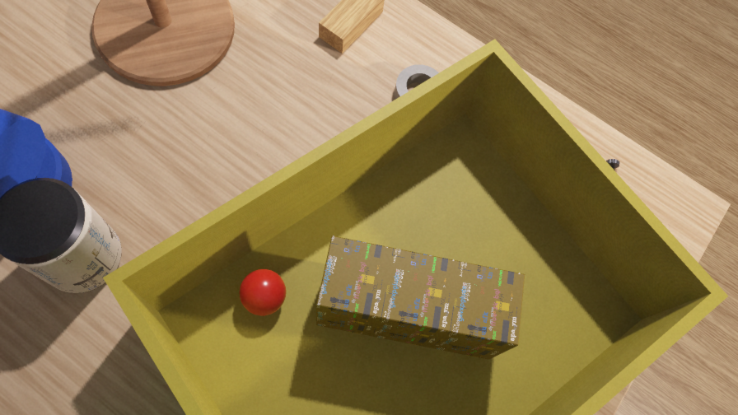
between the surface at (609,90) and the ball at (262,292) which is further from camera
Answer: the surface at (609,90)
Is it the box at (420,299) or the surface at (125,68) that's closer to the camera?
Answer: the box at (420,299)
If you measured straight from the surface at (569,123) to the box at (420,299) with a ruler, what would you get?
Answer: 0.209 meters
